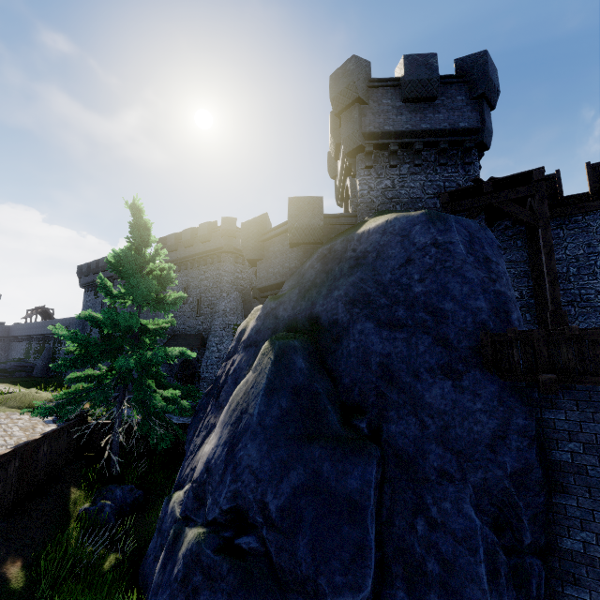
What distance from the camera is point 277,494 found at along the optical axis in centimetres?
557

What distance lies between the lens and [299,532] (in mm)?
5219

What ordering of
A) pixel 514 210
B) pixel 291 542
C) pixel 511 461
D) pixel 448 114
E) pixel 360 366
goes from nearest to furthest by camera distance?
pixel 291 542
pixel 511 461
pixel 360 366
pixel 514 210
pixel 448 114

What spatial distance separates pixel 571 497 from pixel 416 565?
317 centimetres

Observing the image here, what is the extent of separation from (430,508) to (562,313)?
6.94 metres

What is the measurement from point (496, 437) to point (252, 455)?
475 cm

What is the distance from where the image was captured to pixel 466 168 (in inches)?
484

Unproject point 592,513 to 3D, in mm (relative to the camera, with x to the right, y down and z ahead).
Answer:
(5207, 3791, 5332)

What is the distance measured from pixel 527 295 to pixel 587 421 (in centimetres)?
776

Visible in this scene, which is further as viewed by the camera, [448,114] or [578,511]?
[448,114]

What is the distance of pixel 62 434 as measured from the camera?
10.0 metres

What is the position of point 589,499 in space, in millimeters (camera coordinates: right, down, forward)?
(5186, 3572, 5379)

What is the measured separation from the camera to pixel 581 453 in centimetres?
551

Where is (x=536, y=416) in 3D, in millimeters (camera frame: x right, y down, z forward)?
(4670, 2302, 5918)

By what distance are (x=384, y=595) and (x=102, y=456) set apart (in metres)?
11.3

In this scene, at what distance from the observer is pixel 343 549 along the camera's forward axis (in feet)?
16.6

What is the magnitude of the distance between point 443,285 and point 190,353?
8824 mm

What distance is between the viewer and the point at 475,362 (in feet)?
21.3

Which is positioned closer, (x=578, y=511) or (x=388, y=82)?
(x=578, y=511)

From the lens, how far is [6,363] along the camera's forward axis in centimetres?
5388

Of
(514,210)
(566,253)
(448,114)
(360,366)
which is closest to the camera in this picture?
(360,366)

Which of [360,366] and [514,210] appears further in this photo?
[514,210]

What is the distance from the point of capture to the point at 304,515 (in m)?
5.37
